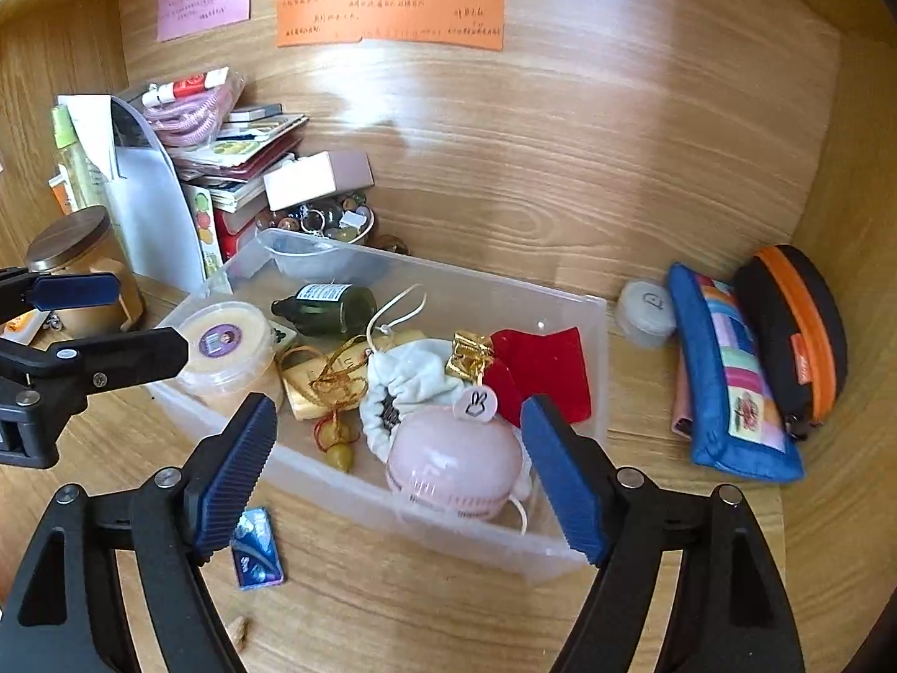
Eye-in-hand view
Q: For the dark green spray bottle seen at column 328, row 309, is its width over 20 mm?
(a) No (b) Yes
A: (b)
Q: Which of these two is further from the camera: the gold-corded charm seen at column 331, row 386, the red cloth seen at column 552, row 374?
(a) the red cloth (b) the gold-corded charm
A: (b)
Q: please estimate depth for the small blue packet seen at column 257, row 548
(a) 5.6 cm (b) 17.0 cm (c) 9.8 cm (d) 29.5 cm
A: (b)
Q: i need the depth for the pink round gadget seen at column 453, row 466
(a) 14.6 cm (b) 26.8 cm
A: (a)
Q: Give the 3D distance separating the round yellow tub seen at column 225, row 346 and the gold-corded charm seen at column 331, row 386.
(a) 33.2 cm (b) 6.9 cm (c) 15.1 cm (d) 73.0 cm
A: (b)
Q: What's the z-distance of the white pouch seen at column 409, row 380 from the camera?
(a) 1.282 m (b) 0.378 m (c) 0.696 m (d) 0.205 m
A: (d)
